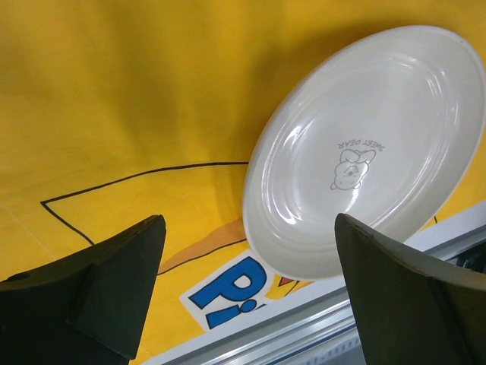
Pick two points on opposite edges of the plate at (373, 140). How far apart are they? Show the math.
Physical size ≈ 19.2 cm
Edges: (259, 257), (471, 45)
Apparent size = √((471 - 259)² + (257 - 45)²) = 300 px
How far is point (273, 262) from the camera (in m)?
0.227
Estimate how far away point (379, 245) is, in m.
0.099
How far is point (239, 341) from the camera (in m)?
0.316
